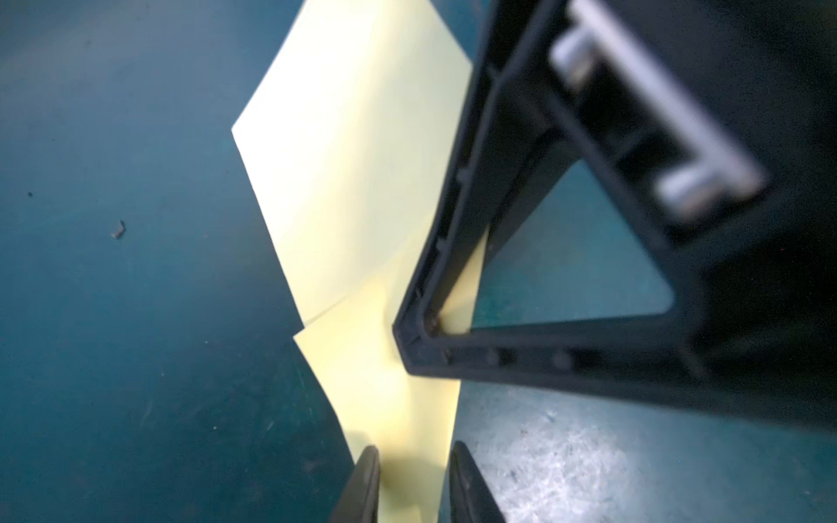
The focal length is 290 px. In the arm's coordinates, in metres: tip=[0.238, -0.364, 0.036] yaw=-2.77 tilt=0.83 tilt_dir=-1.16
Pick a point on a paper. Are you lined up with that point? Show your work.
Paper: at (344, 129)
Going straight down, the gripper lands at: (416, 429)
Error right in the image ~ -0.037 m
Error up in the image ~ 0.138 m
Image right, in the arm's axes = (cos(yaw), sin(yaw)) = (cos(-2.77), sin(-2.77)) = (-0.932, -0.363)
Image up, in the arm's axes = (-sin(yaw), cos(yaw)) = (0.363, -0.932)
Move = error right * image right + error up * image up = -0.037 * (-0.932, -0.363) + 0.138 * (0.363, -0.932) = (0.085, -0.115) m
Goal = tip + move = (0.238, -0.364) + (0.085, -0.115) = (0.323, -0.479) m
Length of the move = sqrt(0.085**2 + (-0.115)**2) = 0.143 m
Lined up (within 0.02 m)? 0.143 >= 0.02, so no
